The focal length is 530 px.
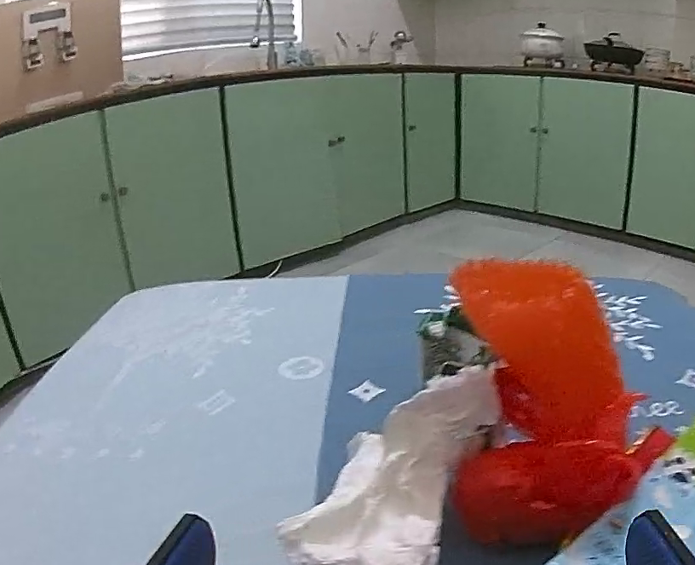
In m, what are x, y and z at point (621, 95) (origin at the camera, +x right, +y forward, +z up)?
(1.135, 1.931, 0.859)

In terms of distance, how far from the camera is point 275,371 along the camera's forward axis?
0.376 meters

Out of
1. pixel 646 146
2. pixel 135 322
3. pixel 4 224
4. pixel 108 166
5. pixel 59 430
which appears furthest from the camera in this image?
pixel 646 146

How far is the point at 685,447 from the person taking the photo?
0.170 metres

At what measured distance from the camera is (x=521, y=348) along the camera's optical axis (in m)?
0.197

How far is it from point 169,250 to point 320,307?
133.6cm

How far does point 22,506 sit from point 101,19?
1.730 m

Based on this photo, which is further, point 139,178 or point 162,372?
point 139,178

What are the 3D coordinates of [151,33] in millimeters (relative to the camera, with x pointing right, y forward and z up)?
(-839, 1900, 1058)

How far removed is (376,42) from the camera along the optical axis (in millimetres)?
2738

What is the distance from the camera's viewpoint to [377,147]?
7.340 ft

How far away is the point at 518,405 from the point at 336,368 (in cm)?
18.0

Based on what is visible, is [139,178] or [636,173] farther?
[636,173]

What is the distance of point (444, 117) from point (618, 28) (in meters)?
1.079

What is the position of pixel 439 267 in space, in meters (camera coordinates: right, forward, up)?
(0.345, 1.963, 0.061)

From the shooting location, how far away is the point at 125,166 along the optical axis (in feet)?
4.906

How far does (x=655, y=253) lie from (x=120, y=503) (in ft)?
7.505

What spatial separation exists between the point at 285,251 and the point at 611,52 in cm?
173.2

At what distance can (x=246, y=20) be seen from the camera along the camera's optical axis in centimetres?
218.8

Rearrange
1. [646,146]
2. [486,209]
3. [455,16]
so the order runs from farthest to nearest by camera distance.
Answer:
[455,16] → [486,209] → [646,146]

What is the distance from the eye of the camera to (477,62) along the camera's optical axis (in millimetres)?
2921

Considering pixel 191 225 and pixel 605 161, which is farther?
pixel 605 161

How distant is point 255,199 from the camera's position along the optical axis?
1866mm
